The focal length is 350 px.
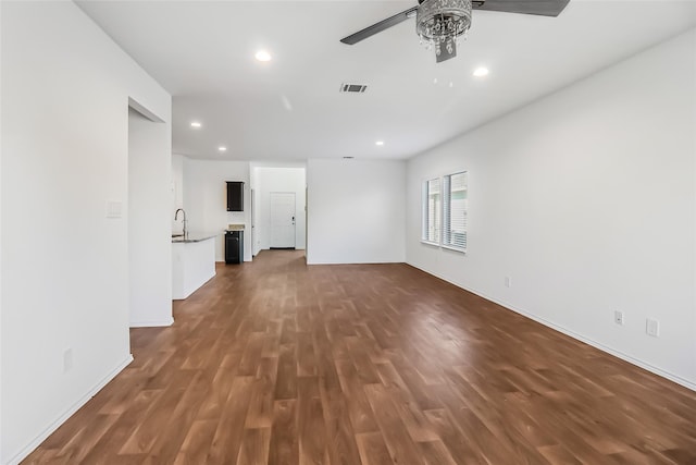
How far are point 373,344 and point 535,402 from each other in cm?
140

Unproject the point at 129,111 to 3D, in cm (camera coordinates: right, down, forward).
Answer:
(-216, -119, 346)

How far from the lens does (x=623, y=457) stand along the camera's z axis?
173cm

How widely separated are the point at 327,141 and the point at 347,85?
273cm

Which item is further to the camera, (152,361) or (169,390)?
(152,361)

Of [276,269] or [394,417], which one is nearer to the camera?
[394,417]

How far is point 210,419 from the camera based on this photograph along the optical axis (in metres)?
2.04

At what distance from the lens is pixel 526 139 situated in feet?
13.7

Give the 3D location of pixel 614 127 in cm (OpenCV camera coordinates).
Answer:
(234, -91, 306)

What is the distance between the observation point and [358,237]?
28.0 ft

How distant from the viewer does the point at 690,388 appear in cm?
244

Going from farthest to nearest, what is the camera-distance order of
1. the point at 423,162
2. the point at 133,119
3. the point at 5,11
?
the point at 423,162
the point at 133,119
the point at 5,11

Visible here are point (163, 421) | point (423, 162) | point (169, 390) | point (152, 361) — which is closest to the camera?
point (163, 421)

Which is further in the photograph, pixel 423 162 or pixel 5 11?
pixel 423 162

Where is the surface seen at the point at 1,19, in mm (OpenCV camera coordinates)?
(-1592, -980, 1608)

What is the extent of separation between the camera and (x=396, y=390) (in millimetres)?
2402

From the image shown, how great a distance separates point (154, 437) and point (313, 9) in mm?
2672

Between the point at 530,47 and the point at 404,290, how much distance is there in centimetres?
375

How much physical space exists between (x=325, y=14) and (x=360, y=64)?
2.74 ft

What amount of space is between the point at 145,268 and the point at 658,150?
471 centimetres

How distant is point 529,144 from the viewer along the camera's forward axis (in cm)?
415

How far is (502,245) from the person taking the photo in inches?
184

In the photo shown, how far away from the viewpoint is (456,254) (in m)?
6.00
